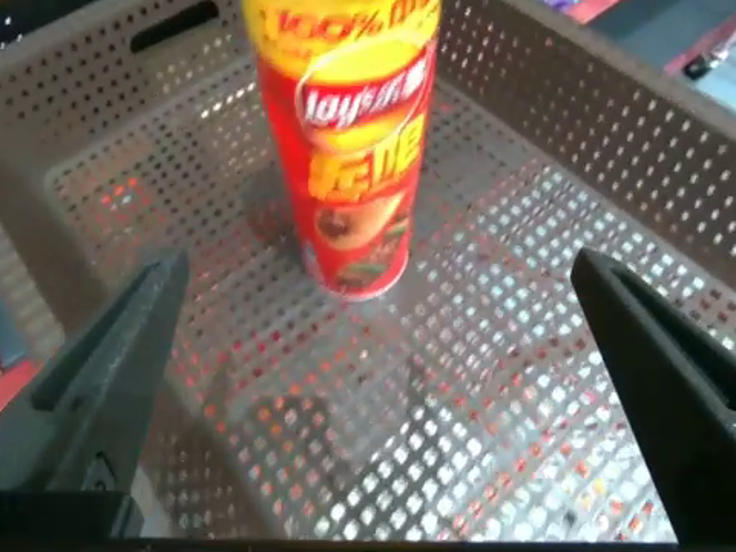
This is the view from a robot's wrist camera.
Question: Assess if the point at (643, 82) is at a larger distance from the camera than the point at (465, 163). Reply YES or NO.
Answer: NO.

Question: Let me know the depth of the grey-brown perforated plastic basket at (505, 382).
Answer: 30.9 centimeters.

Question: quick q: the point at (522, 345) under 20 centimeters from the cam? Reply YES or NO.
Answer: NO.

